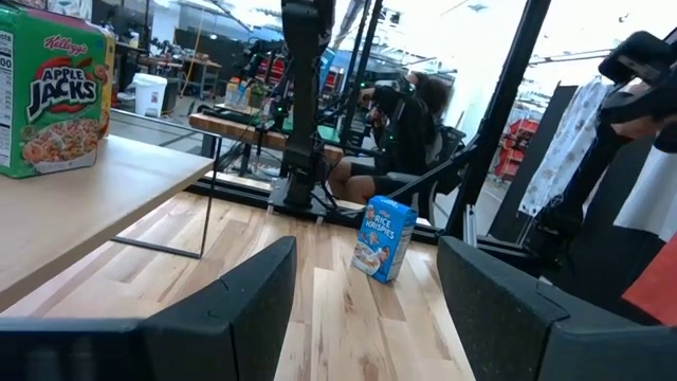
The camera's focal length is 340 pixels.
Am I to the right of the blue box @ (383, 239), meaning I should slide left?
No
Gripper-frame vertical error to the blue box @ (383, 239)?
In the end effector's frame, the vertical correction needed to align with the blue box @ (383, 239) is 201 millimetres down.
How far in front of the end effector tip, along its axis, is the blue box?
The approach depth from the fingertips to the blue box is about 394 millimetres.
